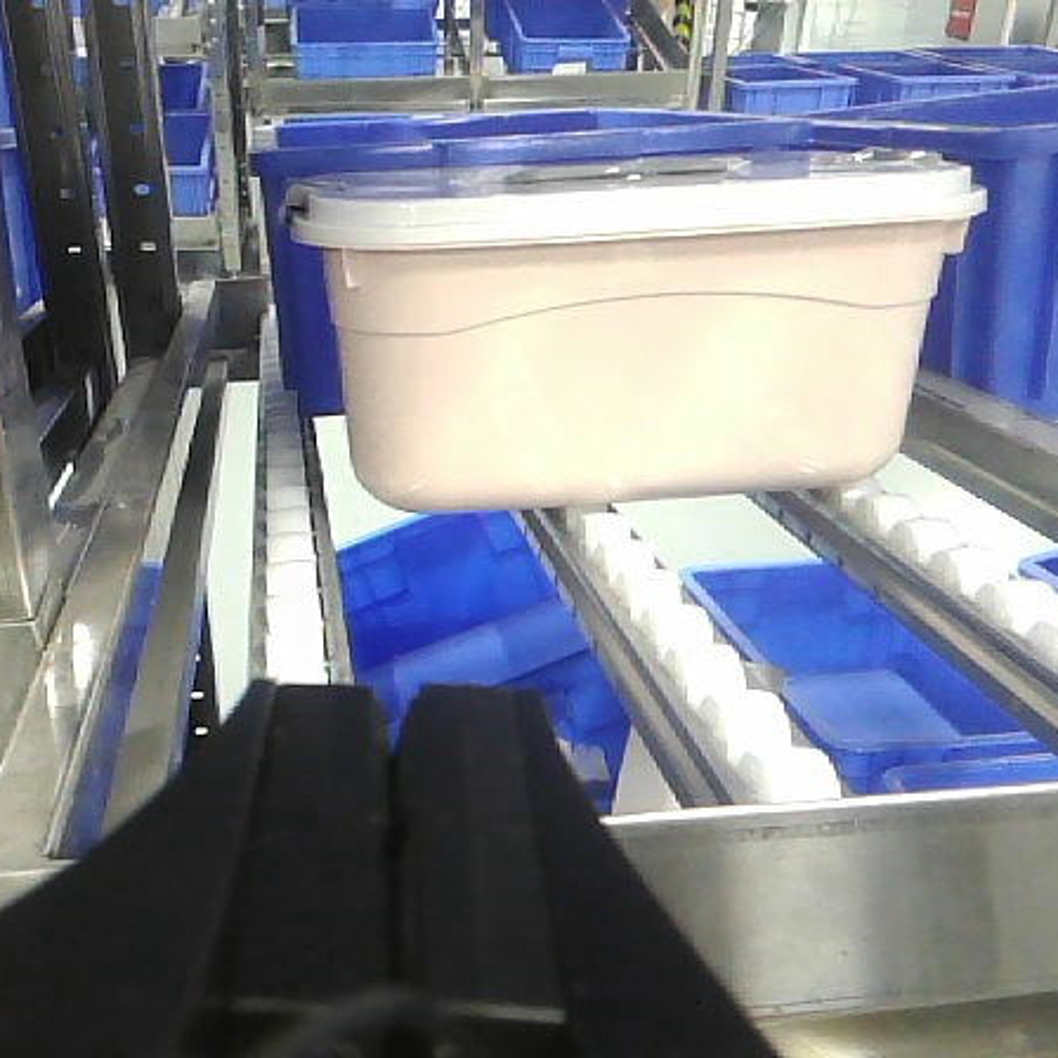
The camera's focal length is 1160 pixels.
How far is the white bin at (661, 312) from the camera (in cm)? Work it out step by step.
Actual span ≈ 27.9 cm
Opposite edges: (336, 338), (934, 291)
Span in pixels = √((934 - 336)² + (338 - 291)²) = 600 px
Distance = focal length × actual span / span in pixels = 1160 × 27.9 / 600 = 53.9 cm
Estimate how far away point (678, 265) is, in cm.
52.4
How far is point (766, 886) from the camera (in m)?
0.302
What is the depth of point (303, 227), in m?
0.526
